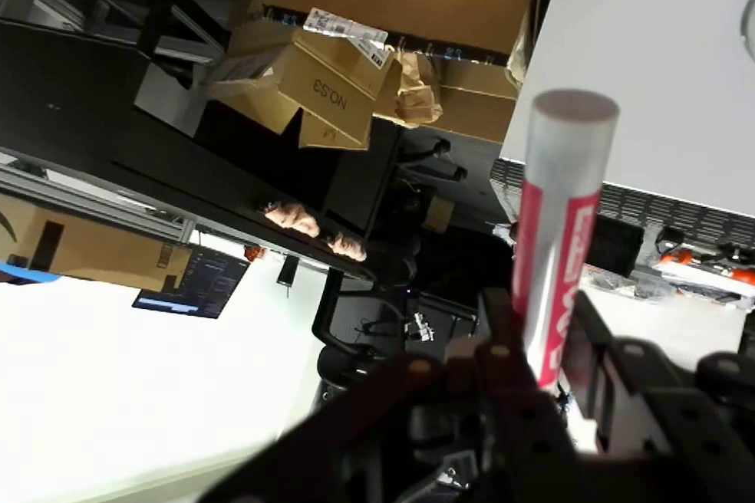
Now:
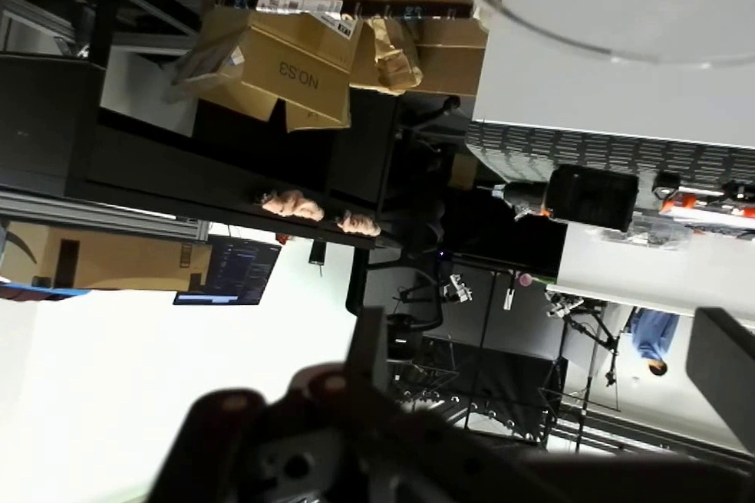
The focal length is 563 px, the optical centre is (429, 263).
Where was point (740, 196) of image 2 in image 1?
[734, 257]
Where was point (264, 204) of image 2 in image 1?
[267, 213]
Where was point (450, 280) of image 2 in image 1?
[413, 318]
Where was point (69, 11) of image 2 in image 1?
[84, 1]
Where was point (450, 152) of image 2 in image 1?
[428, 195]
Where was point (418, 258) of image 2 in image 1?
[389, 290]
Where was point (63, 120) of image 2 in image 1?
[99, 101]
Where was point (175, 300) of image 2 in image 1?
[134, 302]
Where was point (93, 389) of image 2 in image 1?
[30, 385]
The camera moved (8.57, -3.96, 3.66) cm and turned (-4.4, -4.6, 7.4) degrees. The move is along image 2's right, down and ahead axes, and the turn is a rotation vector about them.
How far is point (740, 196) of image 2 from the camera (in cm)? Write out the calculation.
Same point in image 1: (734, 257)
Lens distortion: small
Without the rotation = (734, 257) rotated by (4.4, 4.6, -7.4) degrees = (791, 168)
Parallax in x = 791 - 740 = 51 px
Pixels from centre = 791 - 429 = 362 px
Depth = (focal length * move right - pixels from centre * move ahead) / parallax = (563 * 8.57 - 362 * 3.66) / 51 = (4824.91 - 1324.92) / 51 = 3499.99 / 51 = 68.6 cm
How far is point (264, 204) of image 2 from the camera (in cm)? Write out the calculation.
Same point in image 1: (267, 213)
Lens distortion: small
Without the rotation = (267, 213) rotated by (4.4, 4.6, -7.4) degrees = (306, 189)
Parallax in x = 306 - 264 = 42 px
Pixels from centre = 306 - 429 = -123 px
Depth = (focal length * move right - pixels from centre * move ahead) / parallax = (563 * 8.57 - (-123) * 3.66) / 42 = (4824.91 - (-450.18)) / 42 = 5275.09 / 42 = 125.6 cm
